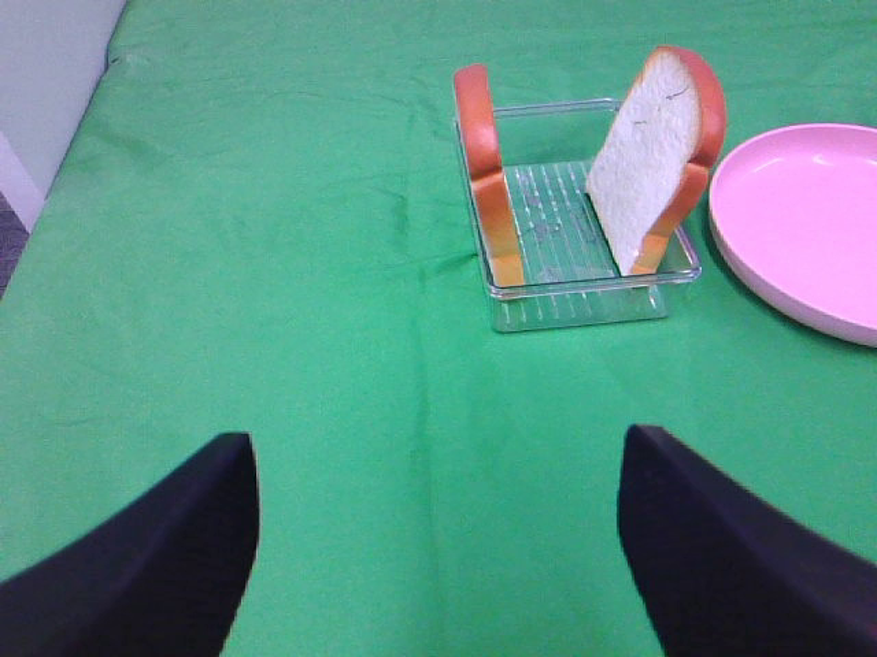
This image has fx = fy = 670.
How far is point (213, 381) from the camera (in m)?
0.43
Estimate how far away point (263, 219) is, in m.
0.52
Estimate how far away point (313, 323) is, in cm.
45.5
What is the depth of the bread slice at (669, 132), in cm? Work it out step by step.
Real span: about 13.3 cm
Edges: (612, 251), (704, 61)
Apparent span = sqrt((704 - 612)^2 + (251 - 61)^2) = 211 px
Distance from the camera = focal length * real span / apparent span = 670 * 13.3 / 211 = 42.2 cm
